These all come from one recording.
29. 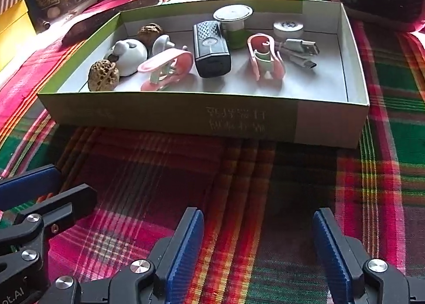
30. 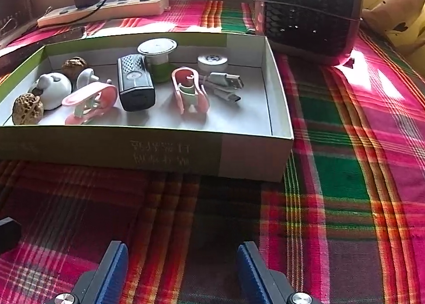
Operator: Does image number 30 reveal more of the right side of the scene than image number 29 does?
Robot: Yes.
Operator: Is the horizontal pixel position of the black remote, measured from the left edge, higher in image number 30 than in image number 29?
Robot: No.
